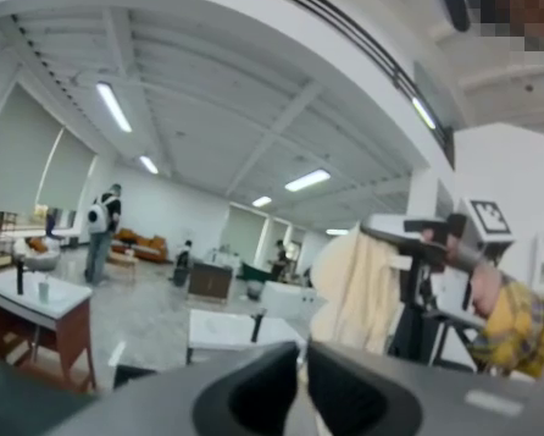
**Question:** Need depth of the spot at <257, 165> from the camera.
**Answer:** 375.5cm

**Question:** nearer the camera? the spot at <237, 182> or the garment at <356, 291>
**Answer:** the garment at <356, 291>

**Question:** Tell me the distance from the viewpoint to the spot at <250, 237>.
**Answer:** 525.1cm

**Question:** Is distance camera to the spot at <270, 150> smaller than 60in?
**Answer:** no

